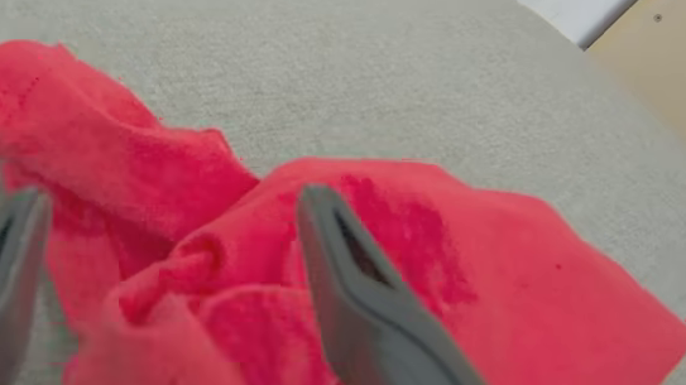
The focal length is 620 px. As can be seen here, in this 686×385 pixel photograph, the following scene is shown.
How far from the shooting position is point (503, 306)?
0.583 feet

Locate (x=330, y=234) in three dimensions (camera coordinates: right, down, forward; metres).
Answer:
(-0.002, 0.006, 0.094)

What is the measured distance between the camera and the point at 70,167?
169 mm

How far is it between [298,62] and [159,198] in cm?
19.0

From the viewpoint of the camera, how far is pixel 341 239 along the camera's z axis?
3.71 inches

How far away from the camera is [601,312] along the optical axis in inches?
8.26

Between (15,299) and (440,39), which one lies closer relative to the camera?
(15,299)

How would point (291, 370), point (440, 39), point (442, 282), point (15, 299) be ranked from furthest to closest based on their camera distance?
point (440, 39) → point (442, 282) → point (291, 370) → point (15, 299)

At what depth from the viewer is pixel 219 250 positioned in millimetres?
149

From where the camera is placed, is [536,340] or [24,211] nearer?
[24,211]

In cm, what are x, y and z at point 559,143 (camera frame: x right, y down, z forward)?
(12.8, -3.2, 43.3)

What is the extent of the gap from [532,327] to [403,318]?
0.364 feet

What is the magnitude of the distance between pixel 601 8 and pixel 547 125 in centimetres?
89.4

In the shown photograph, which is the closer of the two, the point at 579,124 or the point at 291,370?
the point at 291,370

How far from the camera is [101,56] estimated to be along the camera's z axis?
0.26 m

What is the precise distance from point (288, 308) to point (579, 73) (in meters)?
0.47

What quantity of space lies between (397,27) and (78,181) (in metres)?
0.32

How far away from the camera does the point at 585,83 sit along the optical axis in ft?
1.77

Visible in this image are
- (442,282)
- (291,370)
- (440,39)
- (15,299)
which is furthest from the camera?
(440,39)

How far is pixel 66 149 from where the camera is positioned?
0.552 ft

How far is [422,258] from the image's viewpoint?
17.1 centimetres

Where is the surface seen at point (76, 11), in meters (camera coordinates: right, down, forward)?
(-0.128, -0.088, 0.281)

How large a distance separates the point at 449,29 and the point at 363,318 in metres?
0.43
